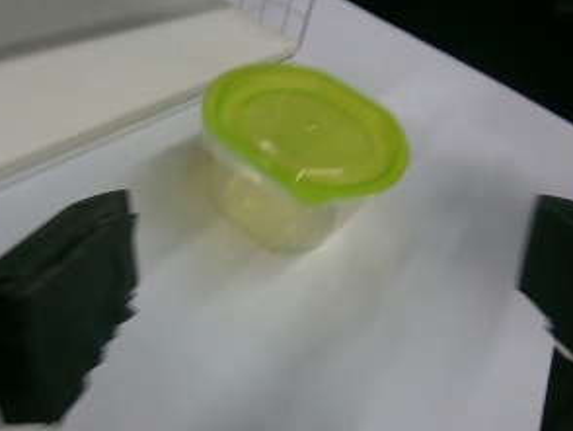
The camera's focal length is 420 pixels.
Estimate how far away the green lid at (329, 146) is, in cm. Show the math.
Actual size ≈ 10.1 cm
Edges: (225, 74), (387, 186)
Apparent size = √((387 − 225)² + (186 − 74)²) = 197 px
Depth = focal length × actual size ÷ apparent size = 420 × 10.1 ÷ 197 = 21.5 cm
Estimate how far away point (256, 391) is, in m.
0.175
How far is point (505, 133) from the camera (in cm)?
40.9
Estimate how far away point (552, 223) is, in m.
0.079
